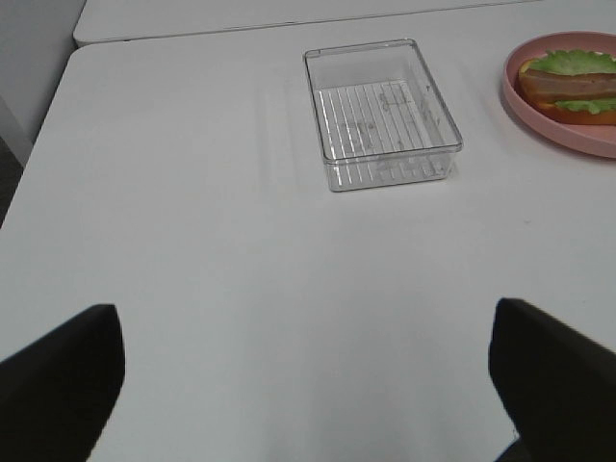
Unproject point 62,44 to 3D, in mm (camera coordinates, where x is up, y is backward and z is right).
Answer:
(232, -674, -343)

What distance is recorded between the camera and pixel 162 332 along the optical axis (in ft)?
1.281

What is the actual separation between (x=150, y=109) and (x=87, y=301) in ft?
0.868

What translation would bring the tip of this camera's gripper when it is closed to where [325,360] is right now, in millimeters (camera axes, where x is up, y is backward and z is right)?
(-84, -247, 15)

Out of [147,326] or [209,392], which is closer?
[209,392]

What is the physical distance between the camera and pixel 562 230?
0.437 meters

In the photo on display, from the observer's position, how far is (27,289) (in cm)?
42.4

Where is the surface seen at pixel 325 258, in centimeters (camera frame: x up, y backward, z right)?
(-4.4, -42.9, 1.8)

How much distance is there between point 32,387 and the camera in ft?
0.273

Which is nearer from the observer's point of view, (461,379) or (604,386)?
(604,386)

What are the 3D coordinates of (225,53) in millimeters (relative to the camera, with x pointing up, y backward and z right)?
(215, -656, -111)

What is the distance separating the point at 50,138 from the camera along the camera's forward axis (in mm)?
557

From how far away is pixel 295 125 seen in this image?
0.552 m

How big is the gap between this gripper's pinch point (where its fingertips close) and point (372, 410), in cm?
25.2

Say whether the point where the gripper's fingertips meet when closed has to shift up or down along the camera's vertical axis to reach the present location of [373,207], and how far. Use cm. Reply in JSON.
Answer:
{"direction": "up", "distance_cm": 3.4}

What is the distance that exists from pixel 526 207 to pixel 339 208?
0.178 m

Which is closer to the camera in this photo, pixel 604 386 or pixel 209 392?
pixel 604 386

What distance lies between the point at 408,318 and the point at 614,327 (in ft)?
0.518

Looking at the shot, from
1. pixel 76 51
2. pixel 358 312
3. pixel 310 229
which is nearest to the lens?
pixel 358 312

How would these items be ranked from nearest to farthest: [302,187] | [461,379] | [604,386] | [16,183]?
[604,386] → [461,379] → [302,187] → [16,183]

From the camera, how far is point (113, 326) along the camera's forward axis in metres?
0.114

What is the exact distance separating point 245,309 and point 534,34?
21.32 inches

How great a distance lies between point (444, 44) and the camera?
0.644 m

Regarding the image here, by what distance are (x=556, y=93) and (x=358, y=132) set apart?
21.4cm

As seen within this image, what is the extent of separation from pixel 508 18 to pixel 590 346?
0.693 meters

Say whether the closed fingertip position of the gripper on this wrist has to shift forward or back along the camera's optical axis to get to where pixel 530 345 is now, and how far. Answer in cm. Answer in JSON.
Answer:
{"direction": "back", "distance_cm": 1.8}

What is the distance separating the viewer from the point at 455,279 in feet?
1.341
